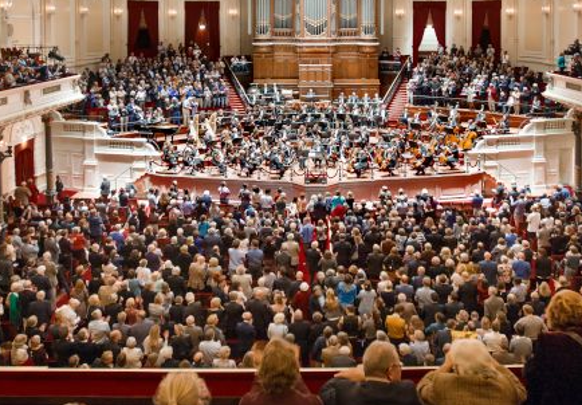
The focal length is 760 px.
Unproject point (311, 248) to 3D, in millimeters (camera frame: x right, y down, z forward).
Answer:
(398, 860, 14366)

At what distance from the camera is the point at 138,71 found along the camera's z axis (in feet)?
98.7

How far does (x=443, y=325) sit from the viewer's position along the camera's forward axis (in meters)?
9.85

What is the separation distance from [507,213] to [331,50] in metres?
15.2

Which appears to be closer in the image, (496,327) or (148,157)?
(496,327)

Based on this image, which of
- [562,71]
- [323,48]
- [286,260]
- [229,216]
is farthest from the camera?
[323,48]

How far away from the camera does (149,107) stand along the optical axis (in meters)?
27.2

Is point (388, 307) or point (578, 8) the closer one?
point (388, 307)

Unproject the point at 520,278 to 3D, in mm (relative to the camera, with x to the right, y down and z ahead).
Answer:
(3756, 1229, 12359)

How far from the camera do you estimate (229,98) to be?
30628 mm

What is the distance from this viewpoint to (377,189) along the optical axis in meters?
21.6

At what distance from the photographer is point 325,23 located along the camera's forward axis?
106ft

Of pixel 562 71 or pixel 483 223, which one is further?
pixel 562 71

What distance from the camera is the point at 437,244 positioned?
14807mm

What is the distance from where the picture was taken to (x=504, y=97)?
2674 cm

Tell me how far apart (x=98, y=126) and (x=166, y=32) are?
10.4 metres

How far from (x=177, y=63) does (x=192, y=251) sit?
1807 centimetres

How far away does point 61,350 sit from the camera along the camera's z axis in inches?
358

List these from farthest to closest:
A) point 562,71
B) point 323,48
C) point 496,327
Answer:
point 323,48 > point 562,71 > point 496,327

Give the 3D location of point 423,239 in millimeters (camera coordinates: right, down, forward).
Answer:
(2563, 706, 14685)

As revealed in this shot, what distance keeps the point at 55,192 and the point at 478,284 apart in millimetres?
14870

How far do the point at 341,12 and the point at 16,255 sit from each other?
849 inches

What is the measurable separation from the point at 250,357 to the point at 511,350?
4785 millimetres
